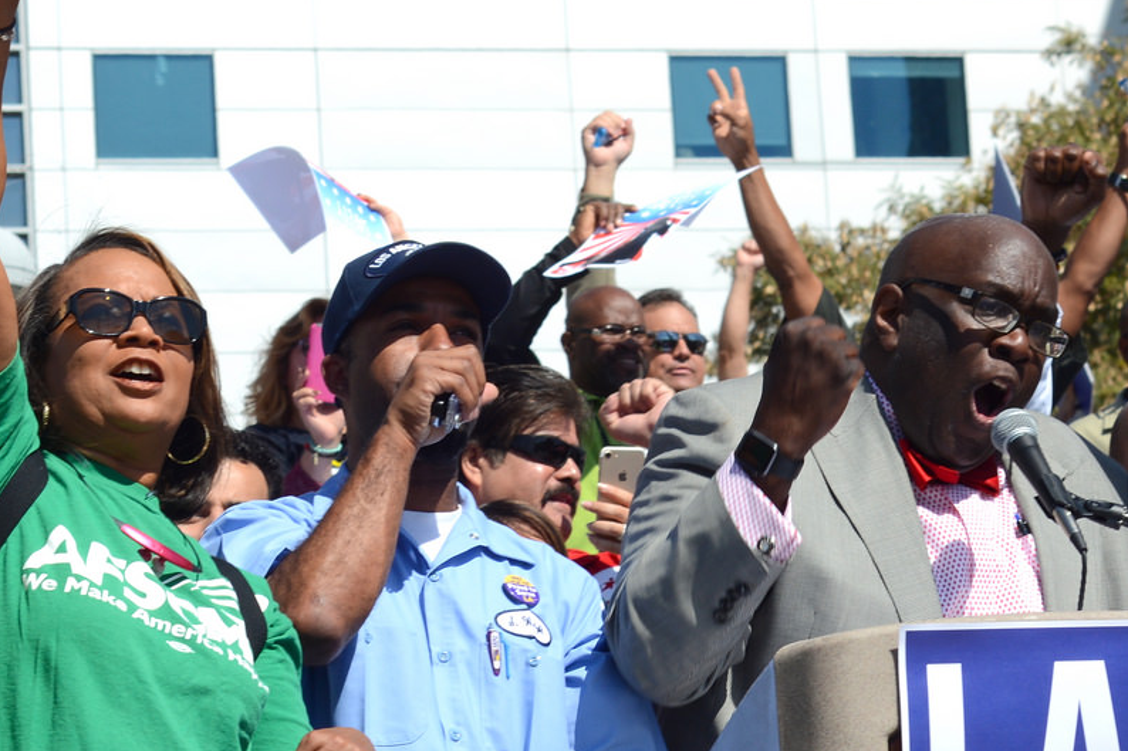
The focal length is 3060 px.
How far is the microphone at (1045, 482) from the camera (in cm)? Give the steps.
Opposite edges: (1000, 414), (1085, 551)
Real span across the view ≈ 22.9 cm
Span in the image = sqrt((1085 - 1000)^2 + (551 - 414)^2) = 161 px
Distance from the camera = focal length * real span / span in the image = 3060 * 22.9 / 161 = 435.2 cm
